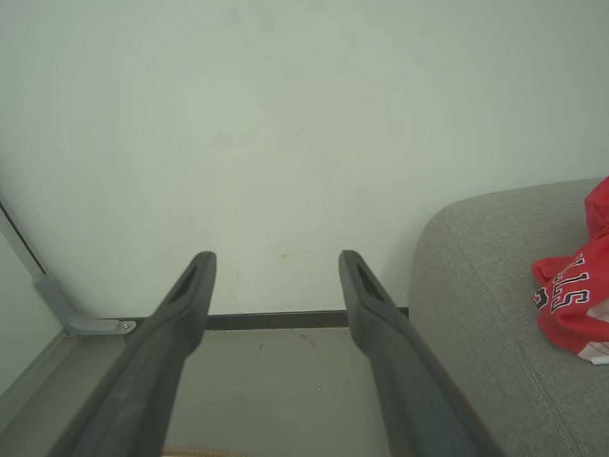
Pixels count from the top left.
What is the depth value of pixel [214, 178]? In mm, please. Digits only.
591
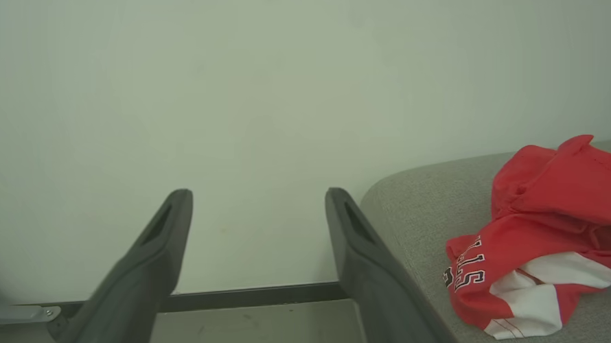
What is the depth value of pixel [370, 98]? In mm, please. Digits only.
553
